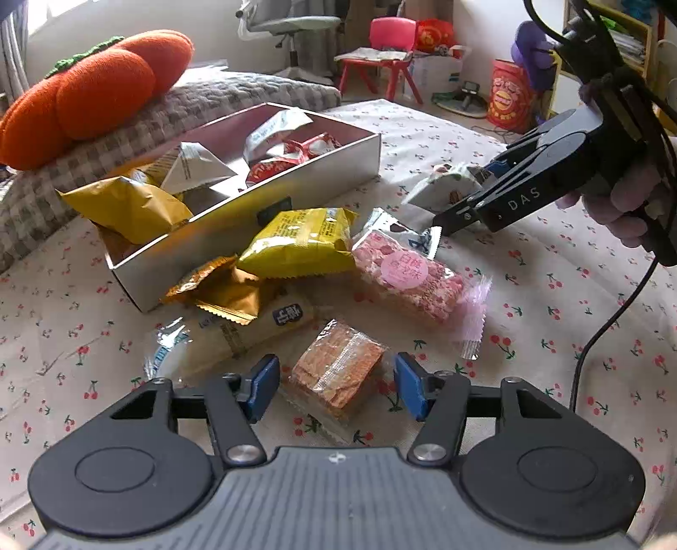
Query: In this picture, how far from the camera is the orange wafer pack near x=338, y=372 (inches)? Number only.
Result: 5.4
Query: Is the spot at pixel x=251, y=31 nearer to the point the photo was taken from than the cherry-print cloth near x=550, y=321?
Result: nope
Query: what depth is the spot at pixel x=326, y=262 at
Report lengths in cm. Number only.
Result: 16.4
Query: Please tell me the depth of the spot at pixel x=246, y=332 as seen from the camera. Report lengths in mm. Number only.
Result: 164
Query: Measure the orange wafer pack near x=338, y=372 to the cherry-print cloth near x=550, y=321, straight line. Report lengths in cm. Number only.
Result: 15.1
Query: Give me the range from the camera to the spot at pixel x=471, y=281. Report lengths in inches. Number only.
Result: 8.0
